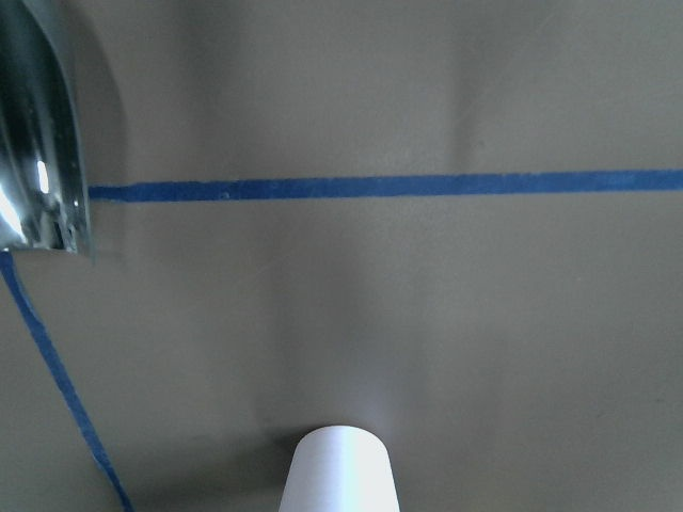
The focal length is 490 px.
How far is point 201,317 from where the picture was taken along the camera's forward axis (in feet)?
0.825

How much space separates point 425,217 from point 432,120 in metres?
0.043

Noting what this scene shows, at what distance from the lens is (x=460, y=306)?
24.4cm

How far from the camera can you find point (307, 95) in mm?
187

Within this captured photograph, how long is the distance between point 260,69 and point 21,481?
335 millimetres

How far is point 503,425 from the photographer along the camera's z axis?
0.961 ft

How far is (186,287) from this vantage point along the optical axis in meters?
0.241

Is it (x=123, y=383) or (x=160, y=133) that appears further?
(x=123, y=383)

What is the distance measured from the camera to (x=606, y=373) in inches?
10.53

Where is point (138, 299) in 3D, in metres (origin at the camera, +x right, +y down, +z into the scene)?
(-0.102, 0.022, 0.246)

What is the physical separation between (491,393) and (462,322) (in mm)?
57

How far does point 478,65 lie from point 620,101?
0.187 feet

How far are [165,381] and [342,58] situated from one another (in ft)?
0.658

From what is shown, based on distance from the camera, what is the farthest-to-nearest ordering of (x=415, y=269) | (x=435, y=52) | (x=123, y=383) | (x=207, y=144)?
(x=123, y=383) → (x=415, y=269) → (x=207, y=144) → (x=435, y=52)

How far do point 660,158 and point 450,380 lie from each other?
0.486 ft

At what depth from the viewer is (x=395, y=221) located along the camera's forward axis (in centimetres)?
21.7

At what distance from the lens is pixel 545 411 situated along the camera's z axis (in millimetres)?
286

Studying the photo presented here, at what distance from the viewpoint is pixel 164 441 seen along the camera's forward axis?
30.9 centimetres

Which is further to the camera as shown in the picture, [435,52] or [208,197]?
[208,197]

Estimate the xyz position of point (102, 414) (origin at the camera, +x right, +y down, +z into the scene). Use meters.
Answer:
(-0.144, 0.096, 0.296)

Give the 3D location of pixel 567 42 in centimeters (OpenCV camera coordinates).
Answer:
(7.9, -7.5, 17.4)

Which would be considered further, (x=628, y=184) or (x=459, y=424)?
(x=459, y=424)

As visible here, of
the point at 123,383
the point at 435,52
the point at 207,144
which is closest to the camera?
the point at 435,52
